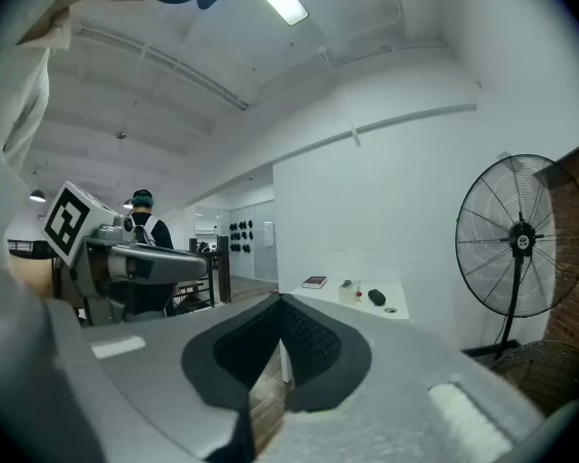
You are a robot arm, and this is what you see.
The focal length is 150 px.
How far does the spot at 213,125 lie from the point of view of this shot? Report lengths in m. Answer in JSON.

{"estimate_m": 2.52}

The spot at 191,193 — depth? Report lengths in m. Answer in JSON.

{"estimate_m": 2.87}

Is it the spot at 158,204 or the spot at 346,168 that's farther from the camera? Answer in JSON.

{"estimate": "spot at 158,204"}

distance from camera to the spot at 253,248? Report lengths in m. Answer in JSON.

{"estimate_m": 4.30}

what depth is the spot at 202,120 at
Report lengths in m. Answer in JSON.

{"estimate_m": 2.30}

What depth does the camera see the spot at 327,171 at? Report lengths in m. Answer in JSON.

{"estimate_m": 1.37}

